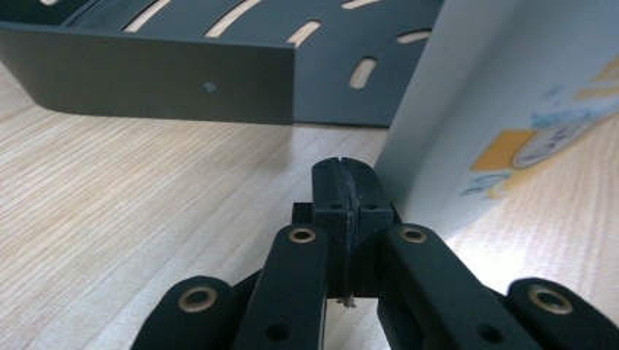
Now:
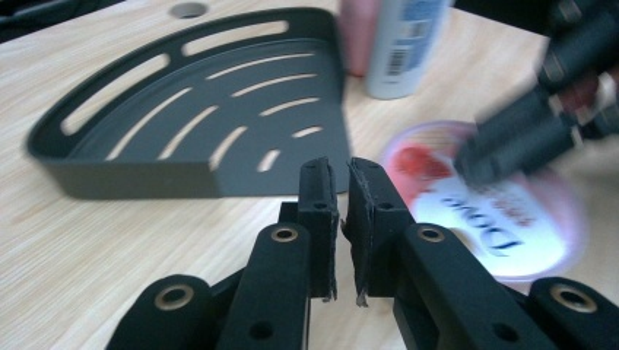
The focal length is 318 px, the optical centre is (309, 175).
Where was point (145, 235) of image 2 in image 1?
[170, 176]
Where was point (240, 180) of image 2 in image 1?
[321, 99]
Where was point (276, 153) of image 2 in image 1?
[373, 65]
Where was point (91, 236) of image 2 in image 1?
[80, 172]
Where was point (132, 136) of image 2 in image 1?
[147, 21]
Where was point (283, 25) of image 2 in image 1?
out of view
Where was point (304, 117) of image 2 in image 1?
[410, 15]
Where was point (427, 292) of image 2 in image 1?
on the gripper
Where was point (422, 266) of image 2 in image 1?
on the gripper
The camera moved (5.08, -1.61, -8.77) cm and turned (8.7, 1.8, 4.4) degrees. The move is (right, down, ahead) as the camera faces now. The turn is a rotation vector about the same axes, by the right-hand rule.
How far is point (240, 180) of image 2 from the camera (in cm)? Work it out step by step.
Same point in image 1: (321, 99)
Lens distortion: small
Corrected for the turn = (321, 99) rotated by (-8.7, -1.8, -4.4) degrees = (307, 148)
Parallax in x = 307 - 240 = 67 px
Pixels from centre = 307 - 309 = -2 px
Depth = (focal length × move right - pixels from centre × move ahead) / parallax = (318 × 5.08 - (-2) × (-8.77)) / 67 = (1615.44 - 17.54) / 67 = 1597.9 / 67 = 23.8 cm
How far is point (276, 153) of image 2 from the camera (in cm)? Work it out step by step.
Same point in image 1: (373, 65)
Lens distortion: small
Corrected for the turn = (373, 65) rotated by (-8.7, -1.8, -4.4) degrees = (354, 113)
Parallax in x = 354 - 276 = 78 px
Pixels from centre = 354 - 309 = 45 px
Depth = (focal length × move right - pixels from centre × move ahead) / parallax = (318 × 5.08 - 45 × (-8.77)) / 78 = (1615.44 - (-394.65)) / 78 = 2010.09 / 78 = 25.8 cm
